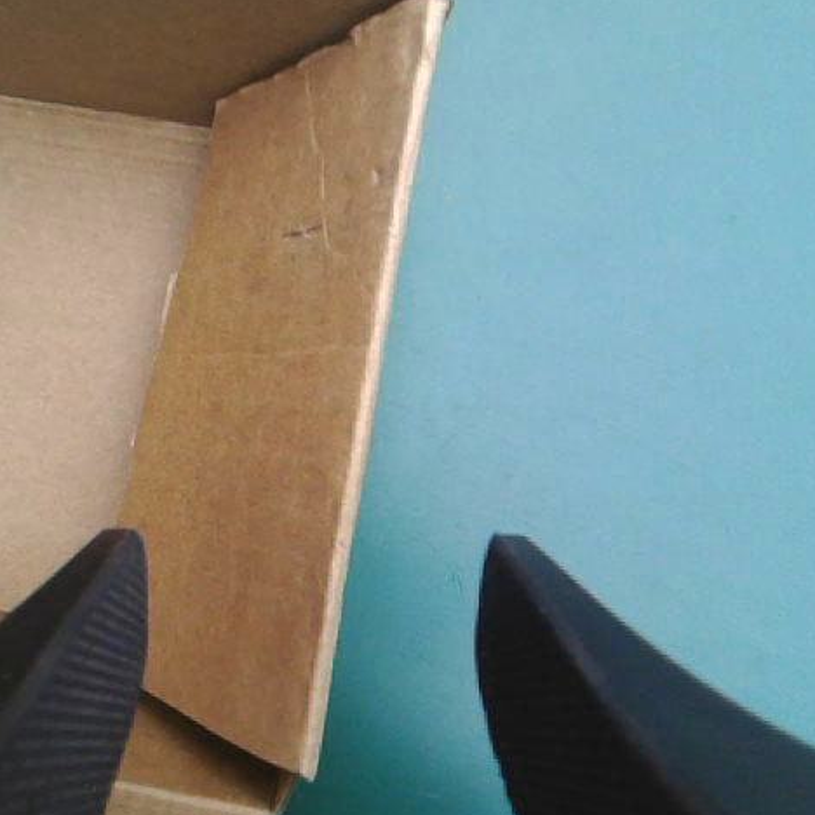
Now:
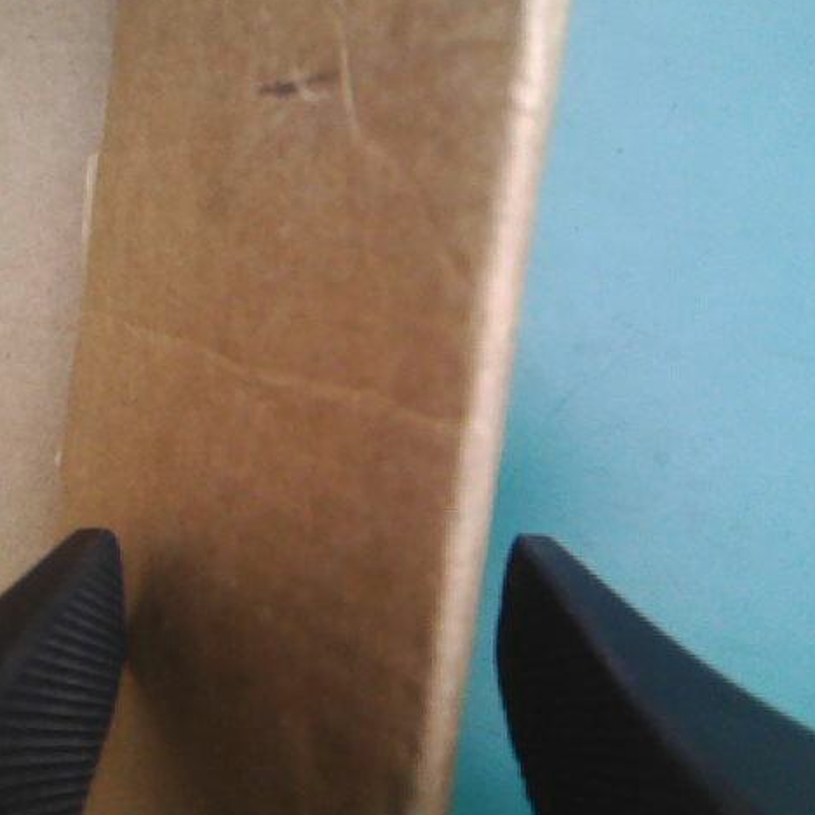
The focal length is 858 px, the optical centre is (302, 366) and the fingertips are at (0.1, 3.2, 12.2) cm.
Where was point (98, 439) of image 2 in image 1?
[167, 420]
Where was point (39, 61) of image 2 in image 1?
[151, 232]
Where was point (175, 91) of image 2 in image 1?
[233, 238]
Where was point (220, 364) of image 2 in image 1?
[253, 357]
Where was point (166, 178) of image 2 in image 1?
[225, 278]
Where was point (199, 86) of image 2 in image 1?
[248, 235]
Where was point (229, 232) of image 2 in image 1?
[262, 297]
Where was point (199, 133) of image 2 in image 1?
[247, 256]
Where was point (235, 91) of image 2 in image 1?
[269, 236]
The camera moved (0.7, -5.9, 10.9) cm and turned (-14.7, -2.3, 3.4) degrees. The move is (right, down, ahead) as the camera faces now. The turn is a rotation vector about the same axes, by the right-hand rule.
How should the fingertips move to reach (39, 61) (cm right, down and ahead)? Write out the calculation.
In image 1: (151, 232)
Lens distortion: small
Without the rotation = (151, 232) rotated by (14.7, 2.3, -3.4) degrees = (161, 3)
Disparity in x = 161 - 39 = 122 px
Pixels from centre = 161 - 302 = -141 px
Depth = (focal length · move right - pixels from centre · move ahead) / disparity = (858 · 0.7 - (-141) · 10.9) / 122 = (600.6 - (-1536.9)) / 122 = 2137.5 / 122 = 17.5 cm
Right of the camera = (x - centre x) · depth / focal length = (39 - 302) · 17.5 / 858 = -5.4 cm
Down from the camera = (y - centre y) · depth / focal length = (61 - 366) · 17.5 / 858 = -6.2 cm
From the fingertips = (right, down, depth) - fingertips = (-5.4, -6.2, 17.5) - (0.1, 3.2, 12.2) = (-5.5, -9.4, 5.3) cm
Between the fingers? no
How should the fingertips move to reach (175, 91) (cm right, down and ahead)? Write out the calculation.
In image 1: (233, 238)
Lens distortion: small
Without the rotation = (233, 238) rotated by (14.7, 2.3, -3.4) degrees = (249, 3)
Disparity in y = 3 - 91 = -88 px
Pixels from centre = 3 - 366 = -363 px
Depth = (focal length · move down - pixels from centre · move ahead) / disparity = (858 · (-5.9) - (-363) · 10.9) / (-88) = (-5062.2 - (-3956.7)) / (-88) = -1105.5 / (-88) = 12.6 cm
Right of the camera = (x - centre x) · depth / focal length = (175 - 302) · 12.6 / 858 = -1.9 cm
Down from the camera = (y - centre y) · depth / focal length = (91 - 366) · 12.6 / 858 = -4.0 cm
From the fingertips = (right, down, depth) - fingertips = (-1.9, -4.0, 12.6) - (0.1, 3.2, 12.2) = (-2.0, -7.2, 0.4) cm
Between the fingers? no
